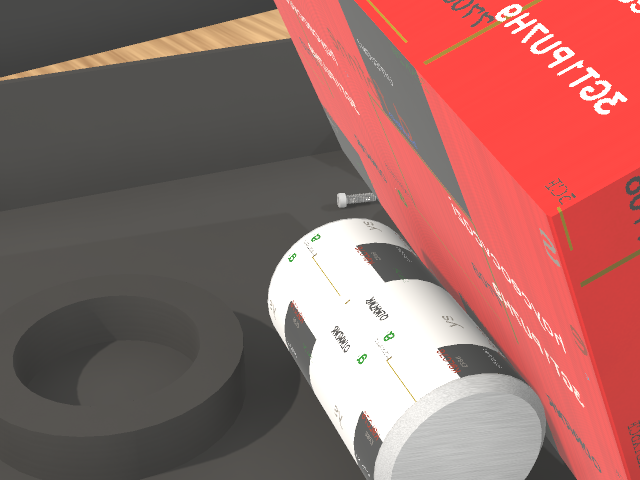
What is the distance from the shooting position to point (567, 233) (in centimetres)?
25.3

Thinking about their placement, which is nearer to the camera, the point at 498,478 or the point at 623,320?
the point at 623,320

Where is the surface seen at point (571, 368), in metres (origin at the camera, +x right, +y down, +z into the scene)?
(0.069, 0.035, 0.314)

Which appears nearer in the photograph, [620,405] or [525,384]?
[620,405]

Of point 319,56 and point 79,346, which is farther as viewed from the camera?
point 79,346

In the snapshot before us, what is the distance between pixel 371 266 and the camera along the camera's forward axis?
44.0 centimetres

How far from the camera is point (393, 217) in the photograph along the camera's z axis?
531 millimetres

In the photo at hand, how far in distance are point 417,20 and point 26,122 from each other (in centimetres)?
33.6

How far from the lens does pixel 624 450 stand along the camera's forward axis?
311 mm

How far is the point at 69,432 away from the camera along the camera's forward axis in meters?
0.423

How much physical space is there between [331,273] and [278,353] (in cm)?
7.4

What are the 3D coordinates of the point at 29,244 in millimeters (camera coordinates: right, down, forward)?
(-149, 2, 586)

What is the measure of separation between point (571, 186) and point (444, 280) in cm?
22.7

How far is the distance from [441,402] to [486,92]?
0.429ft

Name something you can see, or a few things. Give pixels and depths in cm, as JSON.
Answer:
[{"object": "bolt", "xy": [354, 198], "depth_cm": 61.3}]

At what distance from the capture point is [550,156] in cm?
25.9

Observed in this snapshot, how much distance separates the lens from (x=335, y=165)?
0.658 meters

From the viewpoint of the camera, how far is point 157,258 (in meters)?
0.573
